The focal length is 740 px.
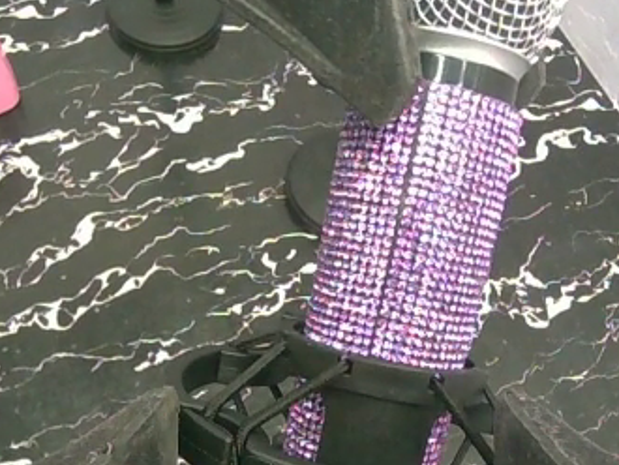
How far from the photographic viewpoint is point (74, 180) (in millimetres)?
638

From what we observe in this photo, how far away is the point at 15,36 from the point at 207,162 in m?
0.221

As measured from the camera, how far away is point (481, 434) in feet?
0.481

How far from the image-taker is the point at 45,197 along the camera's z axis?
2.056ft

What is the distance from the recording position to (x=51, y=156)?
0.647m

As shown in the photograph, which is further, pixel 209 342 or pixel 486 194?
pixel 209 342

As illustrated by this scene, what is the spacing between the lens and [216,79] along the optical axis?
2.326 ft

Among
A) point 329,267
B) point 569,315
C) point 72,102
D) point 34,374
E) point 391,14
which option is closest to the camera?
point 391,14

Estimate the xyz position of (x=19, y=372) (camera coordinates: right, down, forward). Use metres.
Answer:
(-0.216, 0.104, 0.549)

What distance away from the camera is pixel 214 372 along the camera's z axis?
172 millimetres

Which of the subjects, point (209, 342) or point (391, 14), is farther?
point (209, 342)

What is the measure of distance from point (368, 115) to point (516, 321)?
0.503 metres

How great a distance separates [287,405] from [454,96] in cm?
7.2

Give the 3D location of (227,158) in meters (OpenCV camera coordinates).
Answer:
(-0.071, -0.064, 0.666)

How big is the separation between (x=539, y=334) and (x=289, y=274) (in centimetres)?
21.7

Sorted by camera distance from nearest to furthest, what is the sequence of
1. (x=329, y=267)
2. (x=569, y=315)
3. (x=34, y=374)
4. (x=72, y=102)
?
(x=329, y=267) < (x=34, y=374) < (x=569, y=315) < (x=72, y=102)

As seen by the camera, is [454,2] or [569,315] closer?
[454,2]

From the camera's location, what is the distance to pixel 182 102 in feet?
2.269

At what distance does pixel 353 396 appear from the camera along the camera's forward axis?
152mm

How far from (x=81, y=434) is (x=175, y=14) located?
1.323 feet

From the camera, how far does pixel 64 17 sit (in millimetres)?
727

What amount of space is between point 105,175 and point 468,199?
1.746 feet

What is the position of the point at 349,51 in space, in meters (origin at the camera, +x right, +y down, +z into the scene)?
(0.008, -0.035, 0.146)
